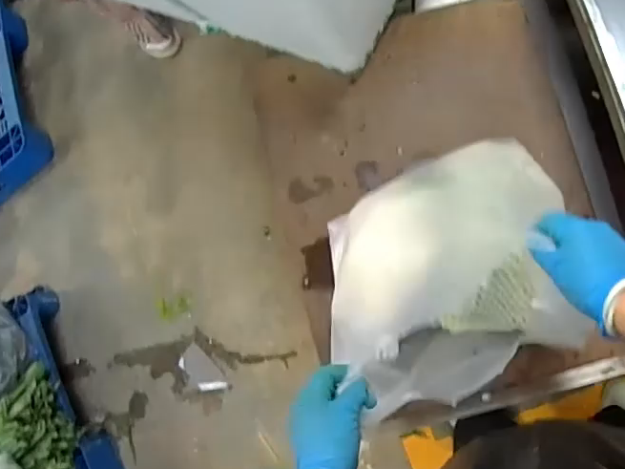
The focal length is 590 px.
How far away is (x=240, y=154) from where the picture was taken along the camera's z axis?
5.118 feet

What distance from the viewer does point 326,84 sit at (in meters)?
0.914

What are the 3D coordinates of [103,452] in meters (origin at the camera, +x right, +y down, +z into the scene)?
(-0.610, 0.568, 1.499)

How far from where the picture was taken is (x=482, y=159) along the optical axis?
70.3 centimetres

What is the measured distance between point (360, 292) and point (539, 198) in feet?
0.806

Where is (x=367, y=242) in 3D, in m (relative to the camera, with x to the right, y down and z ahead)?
(0.066, 0.010, 0.698)

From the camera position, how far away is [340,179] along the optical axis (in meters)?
0.884

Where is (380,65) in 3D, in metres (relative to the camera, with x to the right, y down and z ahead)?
(0.096, -0.267, 0.892)

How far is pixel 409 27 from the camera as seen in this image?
35.10 inches

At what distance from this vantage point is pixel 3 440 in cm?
130.7

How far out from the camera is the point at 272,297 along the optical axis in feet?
4.854

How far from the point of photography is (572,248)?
1.617ft

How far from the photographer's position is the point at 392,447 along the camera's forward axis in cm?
137.8
